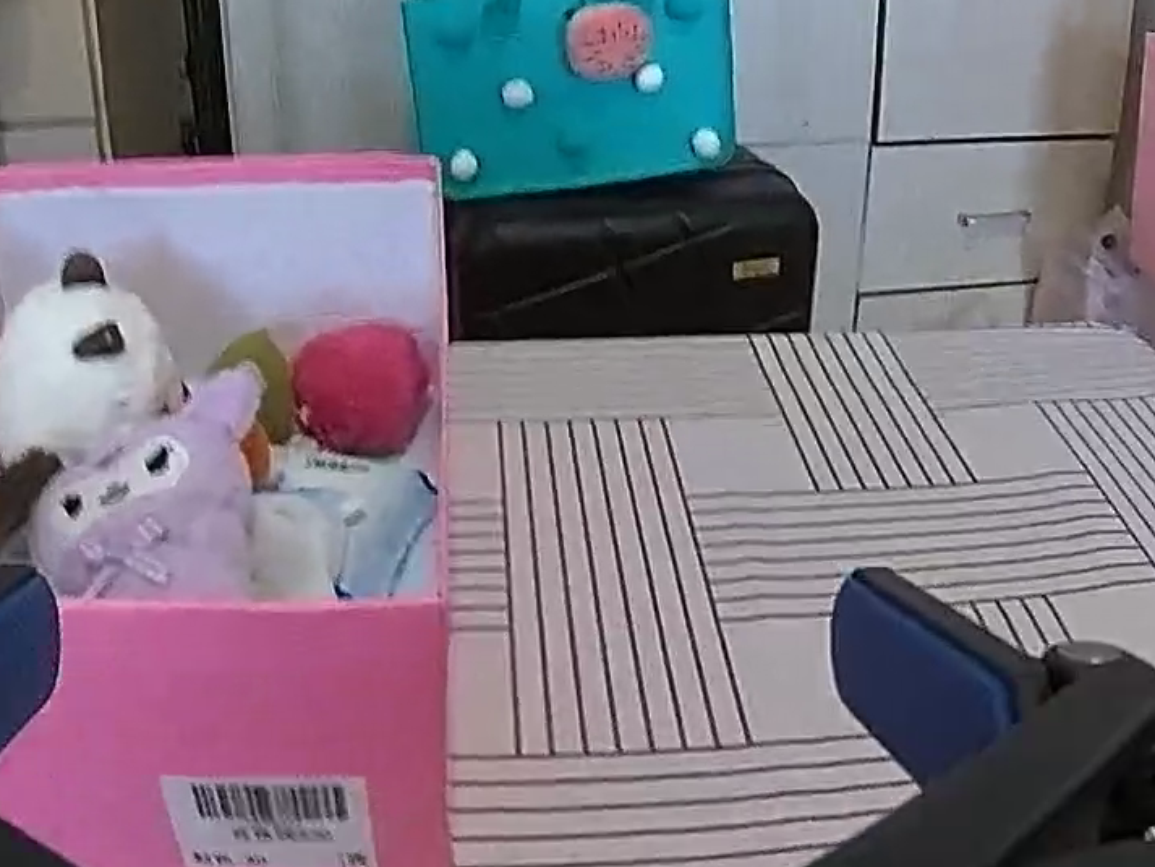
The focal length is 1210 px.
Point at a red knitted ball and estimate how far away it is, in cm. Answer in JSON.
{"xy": [358, 383], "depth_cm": 48.9}
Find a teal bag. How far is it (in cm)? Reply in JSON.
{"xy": [566, 60], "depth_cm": 105.1}
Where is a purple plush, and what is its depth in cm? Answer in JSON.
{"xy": [151, 514], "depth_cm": 35.2}
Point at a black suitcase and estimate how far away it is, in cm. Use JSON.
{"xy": [718, 251], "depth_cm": 109.0}
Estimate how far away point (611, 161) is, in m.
1.101
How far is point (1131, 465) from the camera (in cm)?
46.1
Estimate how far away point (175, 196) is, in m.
0.504
